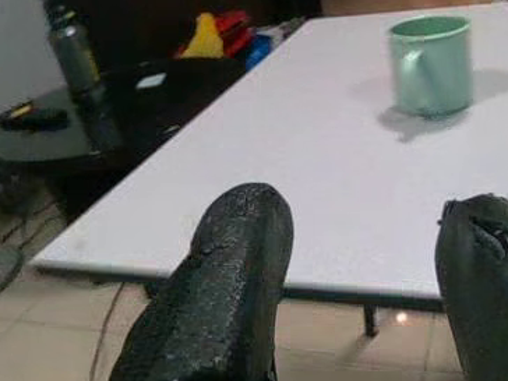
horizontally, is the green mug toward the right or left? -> Right.
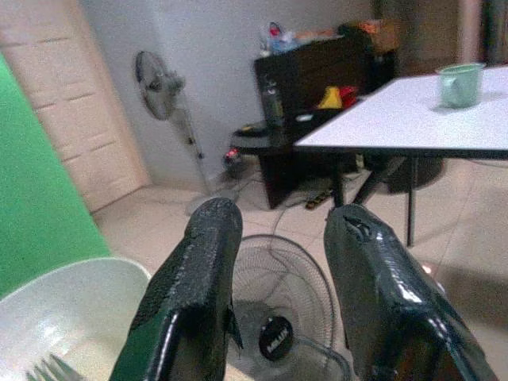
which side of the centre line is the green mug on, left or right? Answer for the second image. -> Right.
